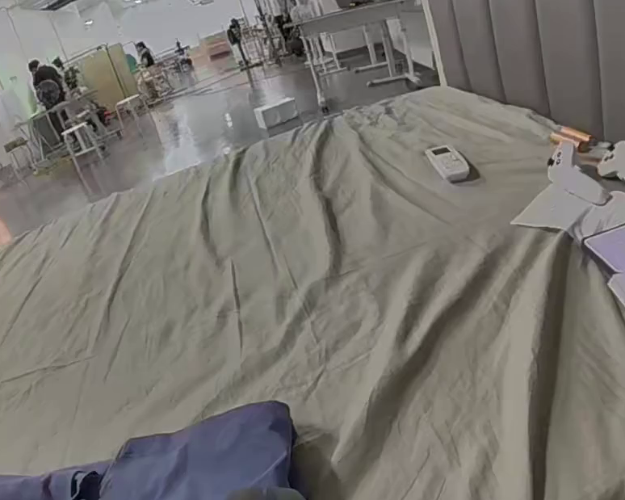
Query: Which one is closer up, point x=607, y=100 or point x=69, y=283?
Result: Point x=607, y=100.
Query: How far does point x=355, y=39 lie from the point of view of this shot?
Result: 548.9 centimetres.
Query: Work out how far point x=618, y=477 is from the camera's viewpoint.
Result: 25.1 centimetres.
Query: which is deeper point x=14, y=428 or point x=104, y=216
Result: Point x=104, y=216.
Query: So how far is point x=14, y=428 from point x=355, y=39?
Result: 589.1 centimetres.
